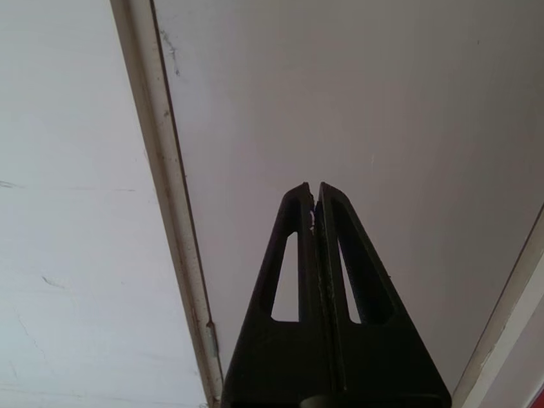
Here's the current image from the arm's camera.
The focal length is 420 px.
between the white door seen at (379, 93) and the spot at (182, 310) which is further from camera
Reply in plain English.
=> In this photo, of the white door seen at (379, 93) and the spot at (182, 310), the more distant one is the spot at (182, 310).
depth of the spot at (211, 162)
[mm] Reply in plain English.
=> The spot at (211, 162) sits 592mm from the camera.
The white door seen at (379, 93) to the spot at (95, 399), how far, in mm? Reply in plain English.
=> The distance separating the white door seen at (379, 93) and the spot at (95, 399) is roughly 967mm.
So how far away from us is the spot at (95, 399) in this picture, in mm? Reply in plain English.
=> The depth of the spot at (95, 399) is 1006mm.
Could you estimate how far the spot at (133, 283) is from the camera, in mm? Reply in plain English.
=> Along the camera's viewing axis, the spot at (133, 283) is 724mm out.
